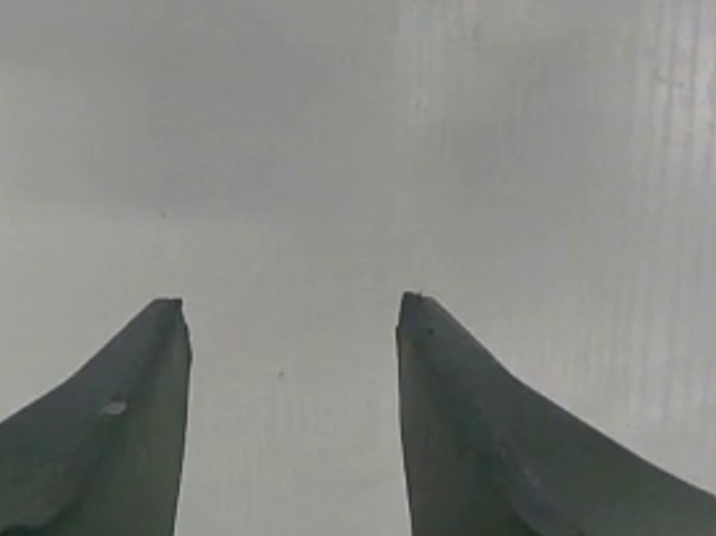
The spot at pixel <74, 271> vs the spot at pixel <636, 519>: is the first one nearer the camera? No.
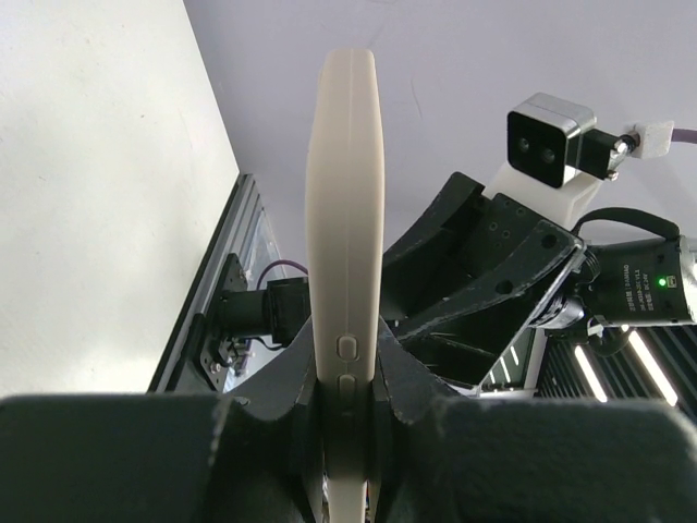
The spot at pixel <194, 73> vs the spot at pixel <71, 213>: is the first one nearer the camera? No.
